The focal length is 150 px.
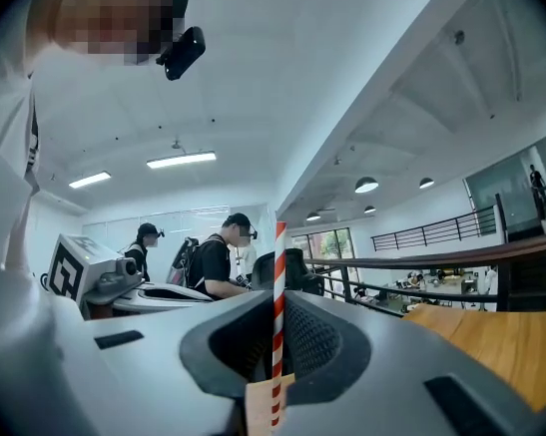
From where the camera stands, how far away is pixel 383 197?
19.585ft

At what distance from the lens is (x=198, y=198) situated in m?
3.486

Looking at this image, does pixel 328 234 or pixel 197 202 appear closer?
pixel 197 202

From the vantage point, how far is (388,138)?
3.291 metres

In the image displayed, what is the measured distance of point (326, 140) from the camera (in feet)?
4.418

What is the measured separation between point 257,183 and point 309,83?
8.576ft

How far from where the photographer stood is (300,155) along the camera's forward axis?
199.3cm

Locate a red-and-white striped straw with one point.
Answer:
(277, 298)

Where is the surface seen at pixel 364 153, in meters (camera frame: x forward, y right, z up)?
(3.971, 2.793, 2.029)

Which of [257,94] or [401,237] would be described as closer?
[257,94]

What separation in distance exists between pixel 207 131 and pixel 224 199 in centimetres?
156.9

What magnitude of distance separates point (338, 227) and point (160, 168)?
7.381 m

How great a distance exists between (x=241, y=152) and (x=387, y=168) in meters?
5.356

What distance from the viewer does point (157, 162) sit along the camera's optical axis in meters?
2.169

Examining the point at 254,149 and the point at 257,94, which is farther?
the point at 254,149

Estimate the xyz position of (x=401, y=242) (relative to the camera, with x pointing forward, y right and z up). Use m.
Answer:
(5.616, 6.014, -1.152)

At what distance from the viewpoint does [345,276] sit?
1.370 meters

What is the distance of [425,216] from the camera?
4.260 metres
